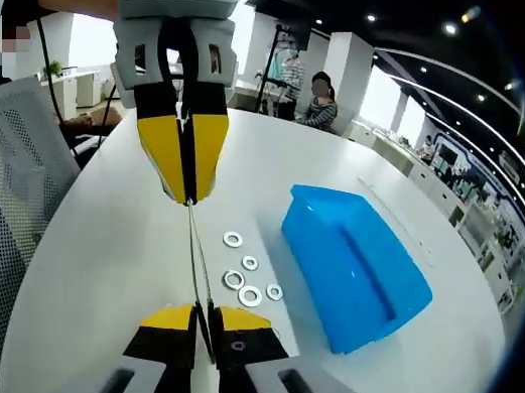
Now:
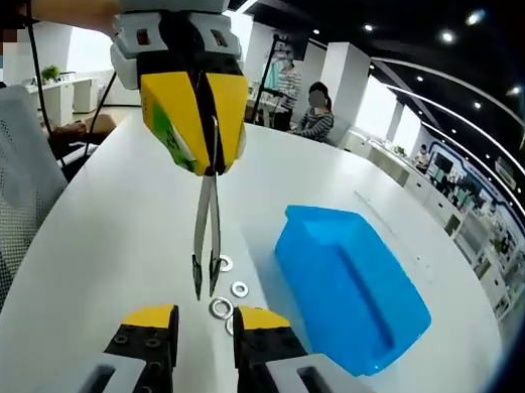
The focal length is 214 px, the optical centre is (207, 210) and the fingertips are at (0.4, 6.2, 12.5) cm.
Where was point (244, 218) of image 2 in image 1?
[251, 199]
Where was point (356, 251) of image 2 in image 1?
[359, 231]
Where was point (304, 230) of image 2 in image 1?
[309, 209]
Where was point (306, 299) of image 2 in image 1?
[313, 273]
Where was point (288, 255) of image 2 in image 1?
[295, 232]
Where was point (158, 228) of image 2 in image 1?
[171, 210]
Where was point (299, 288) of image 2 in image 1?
[306, 263]
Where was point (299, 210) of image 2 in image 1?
[304, 189]
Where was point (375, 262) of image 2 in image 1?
[377, 241]
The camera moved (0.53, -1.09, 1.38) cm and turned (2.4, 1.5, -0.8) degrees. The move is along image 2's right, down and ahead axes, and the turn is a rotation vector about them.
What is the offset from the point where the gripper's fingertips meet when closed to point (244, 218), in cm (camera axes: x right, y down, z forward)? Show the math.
Same point in image 1: (251, 199)
Lens distortion: small
Corrected for the turn = (251, 199) rotated by (-2.4, -1.5, 0.8) degrees = (245, 209)
Parallax in y = 209 − 218 = -9 px, too small to triangulate
Estimated depth ≈ 25.2 cm
Right of the camera = (x − centre x) × depth ÷ focal length = (244 − 207) × 25.2 ÷ 214 = 4.4 cm
Down from the camera = (y − centre y) × depth ÷ focal length = (218 − 210) × 25.2 ÷ 214 = 0.9 cm
From the fingertips = (right, down, depth) − fingertips = (4.4, 0.9, 25.2) − (0.4, 6.2, 12.5) = (4.0, -5.3, 12.7) cm
Is that point where the fingertips would close? no
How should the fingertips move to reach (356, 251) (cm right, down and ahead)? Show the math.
Same point in image 1: (359, 231)
Lens distortion: too large to triangulate
Estimated depth ≈ 20.9 cm
Right of the camera ≈ 17.9 cm
Down from the camera ≈ 4.9 cm
From the fingertips = (right, down, depth) − fingertips = (17.9, 4.9, 20.9) − (0.4, 6.2, 12.5) = (17.5, -1.3, 8.4) cm
Is that point where the fingertips would close? no
